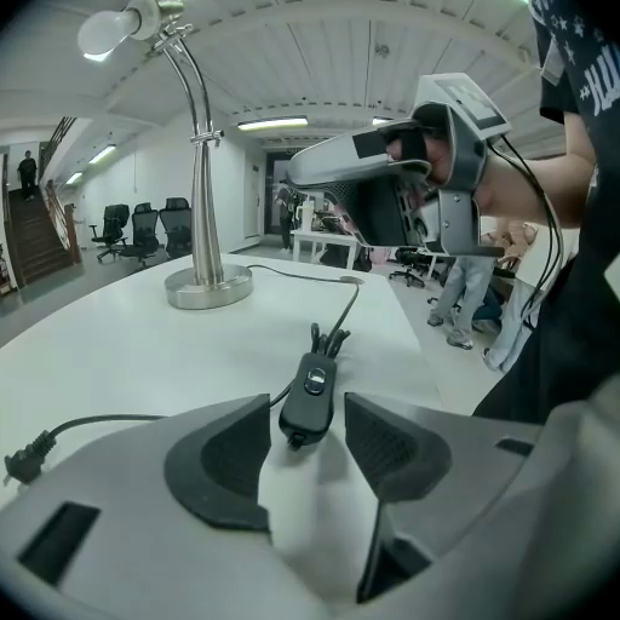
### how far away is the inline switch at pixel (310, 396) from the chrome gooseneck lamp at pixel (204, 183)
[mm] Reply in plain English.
The 3D distance between the chrome gooseneck lamp at pixel (204, 183) and the inline switch at pixel (310, 396) comes to 299 millimeters.

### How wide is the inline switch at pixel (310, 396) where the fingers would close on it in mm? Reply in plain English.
The inline switch at pixel (310, 396) is roughly 25 millimeters across.

